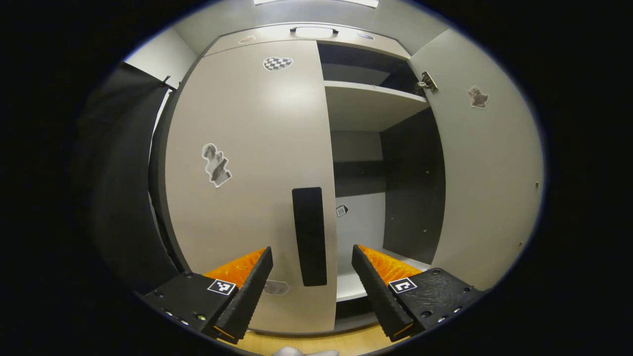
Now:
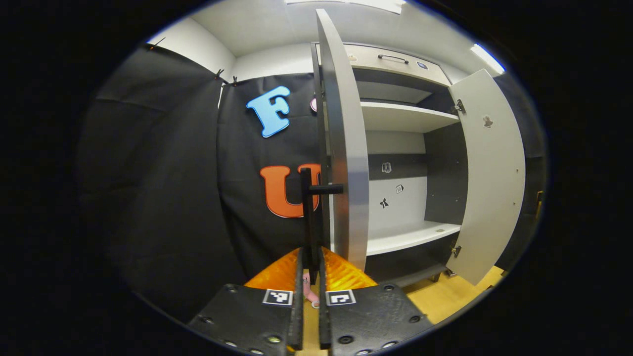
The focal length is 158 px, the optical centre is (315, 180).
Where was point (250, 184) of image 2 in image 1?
hidden
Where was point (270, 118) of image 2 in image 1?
hidden
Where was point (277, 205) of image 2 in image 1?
hidden
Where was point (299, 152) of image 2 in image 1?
hidden
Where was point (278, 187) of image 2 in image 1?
hidden
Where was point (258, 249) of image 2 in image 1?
hidden
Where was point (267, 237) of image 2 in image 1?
hidden
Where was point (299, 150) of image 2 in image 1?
hidden
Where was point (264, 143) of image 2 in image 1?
hidden
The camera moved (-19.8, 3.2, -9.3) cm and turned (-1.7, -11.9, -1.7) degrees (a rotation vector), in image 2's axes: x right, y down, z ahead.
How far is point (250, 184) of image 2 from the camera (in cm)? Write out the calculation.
In image 1: hidden, so can't triangulate
Depth ≈ 77.9 cm
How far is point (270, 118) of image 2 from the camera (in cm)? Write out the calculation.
In image 1: hidden, so can't triangulate
Depth ≈ 76.5 cm
